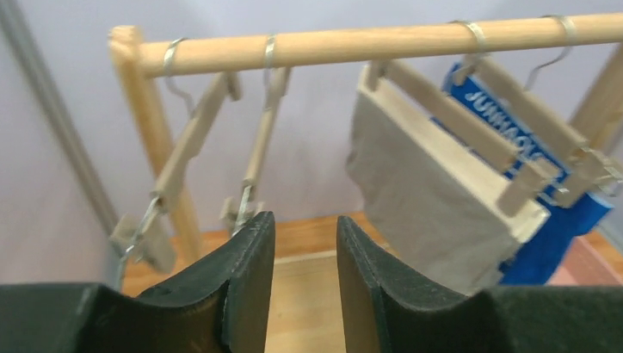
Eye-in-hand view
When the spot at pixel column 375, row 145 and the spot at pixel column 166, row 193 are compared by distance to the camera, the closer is the spot at pixel column 166, row 193.
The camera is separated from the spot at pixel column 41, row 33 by 0.537 metres.
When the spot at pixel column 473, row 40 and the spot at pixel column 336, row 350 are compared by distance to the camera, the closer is the spot at pixel column 473, row 40.
